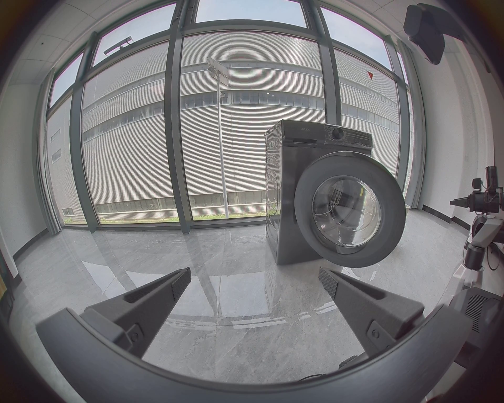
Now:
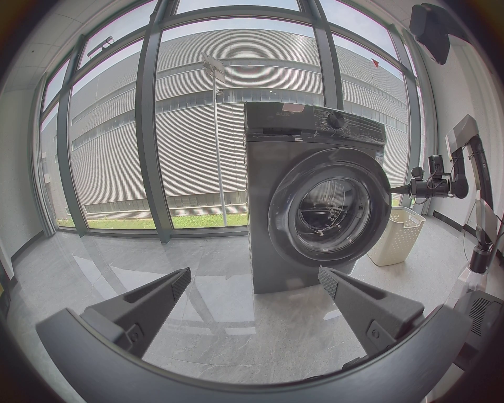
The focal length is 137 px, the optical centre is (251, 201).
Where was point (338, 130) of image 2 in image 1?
[339, 140]
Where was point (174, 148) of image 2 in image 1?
[199, 147]
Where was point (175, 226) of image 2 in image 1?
[194, 218]
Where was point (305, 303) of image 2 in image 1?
[318, 271]
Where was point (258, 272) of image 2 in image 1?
[283, 243]
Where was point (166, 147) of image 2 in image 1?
[190, 146]
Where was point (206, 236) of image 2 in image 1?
[224, 226]
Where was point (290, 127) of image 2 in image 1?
[309, 138]
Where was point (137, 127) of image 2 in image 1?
[167, 126]
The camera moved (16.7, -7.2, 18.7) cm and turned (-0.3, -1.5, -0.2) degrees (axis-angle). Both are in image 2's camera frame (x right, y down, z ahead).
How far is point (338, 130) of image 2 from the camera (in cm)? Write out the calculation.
Same point in image 1: (339, 140)
Lens distortion: too large to triangulate
Estimated depth ≈ 36.7 cm
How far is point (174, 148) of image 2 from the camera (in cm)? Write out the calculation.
Same point in image 1: (199, 147)
Lens distortion: too large to triangulate
Estimated depth ≈ 95.6 cm
